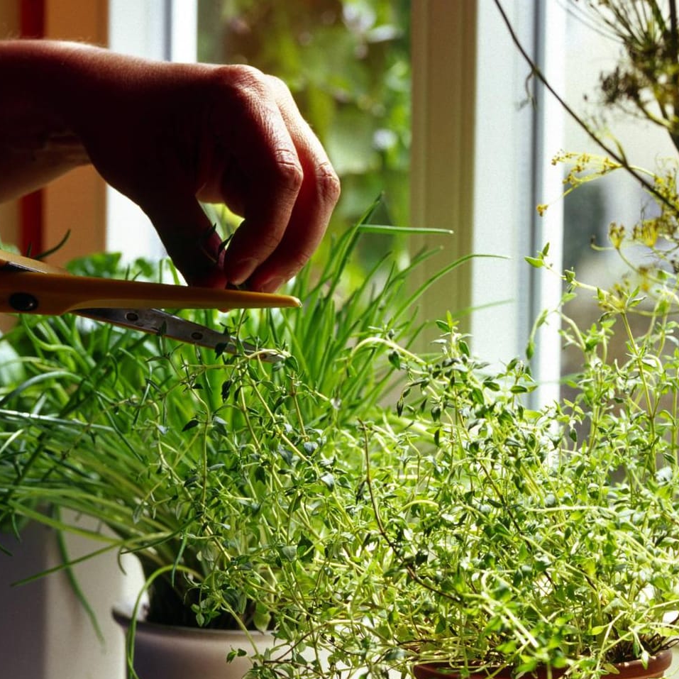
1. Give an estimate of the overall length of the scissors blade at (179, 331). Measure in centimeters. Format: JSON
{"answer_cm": 8.8}
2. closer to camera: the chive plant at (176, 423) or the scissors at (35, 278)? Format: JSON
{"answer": "scissors"}
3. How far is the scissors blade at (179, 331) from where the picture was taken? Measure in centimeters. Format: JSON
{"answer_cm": 70.8}
